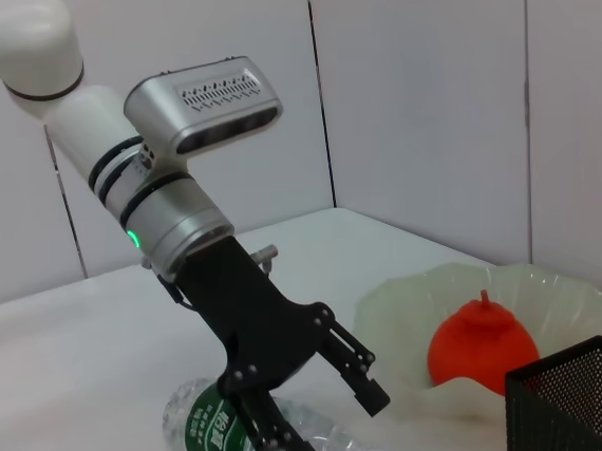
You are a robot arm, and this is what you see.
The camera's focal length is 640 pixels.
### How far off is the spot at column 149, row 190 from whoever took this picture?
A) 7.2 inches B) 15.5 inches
B)

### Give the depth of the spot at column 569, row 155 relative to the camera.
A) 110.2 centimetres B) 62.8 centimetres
B)

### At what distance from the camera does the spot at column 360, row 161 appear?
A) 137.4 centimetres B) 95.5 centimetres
B)

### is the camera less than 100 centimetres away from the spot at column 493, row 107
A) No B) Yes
B)

